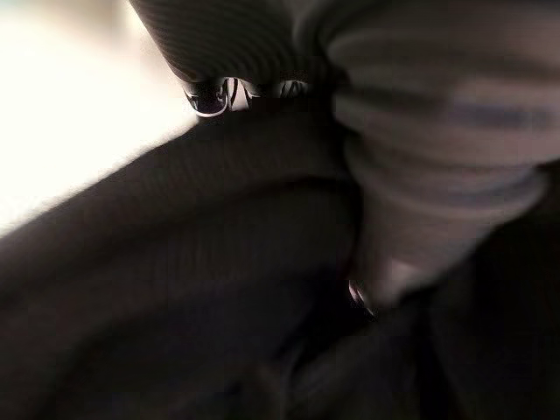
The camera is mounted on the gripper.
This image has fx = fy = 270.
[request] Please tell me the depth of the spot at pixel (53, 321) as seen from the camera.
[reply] Approx. 7.9 centimetres.
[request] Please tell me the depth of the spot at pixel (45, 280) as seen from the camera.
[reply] Approx. 7.7 centimetres.
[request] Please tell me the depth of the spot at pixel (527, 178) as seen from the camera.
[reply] Approx. 5.6 centimetres.
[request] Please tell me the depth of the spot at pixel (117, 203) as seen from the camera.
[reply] Approx. 7.7 centimetres.
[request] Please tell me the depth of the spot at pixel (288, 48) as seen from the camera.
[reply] Approx. 6.5 centimetres.
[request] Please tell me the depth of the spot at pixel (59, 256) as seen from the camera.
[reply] Approx. 7.7 centimetres.
